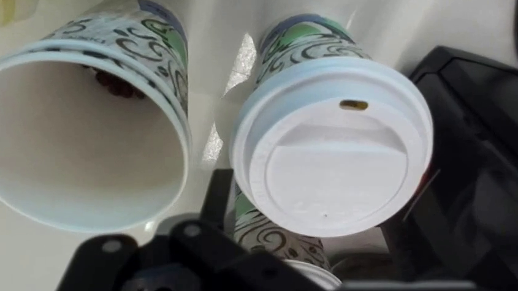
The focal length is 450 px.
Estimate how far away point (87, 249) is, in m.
0.106
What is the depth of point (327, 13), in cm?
29.0
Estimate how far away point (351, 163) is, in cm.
20.1
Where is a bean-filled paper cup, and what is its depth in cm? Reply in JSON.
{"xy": [76, 126], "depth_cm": 23.9}
